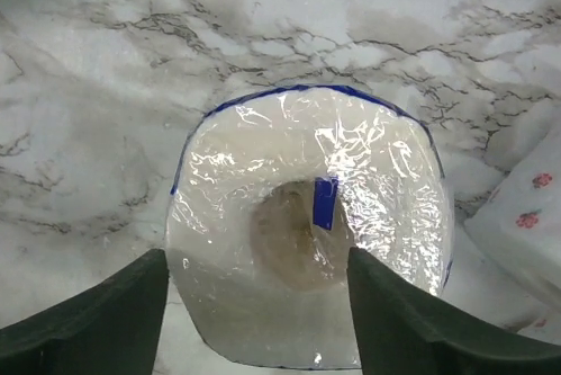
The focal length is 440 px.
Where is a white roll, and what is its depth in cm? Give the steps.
Location: (298, 175)
Endpoints: (166, 226), (452, 226)
Size in the image = 452 - 166 = 286 px
Physical size ≈ 10.0 cm
Depth = focal length * physical size / size in the image = 440 * 10.0 / 286 = 15.4 cm
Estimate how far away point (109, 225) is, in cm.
26.8
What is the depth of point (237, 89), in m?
0.260
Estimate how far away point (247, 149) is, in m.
0.149
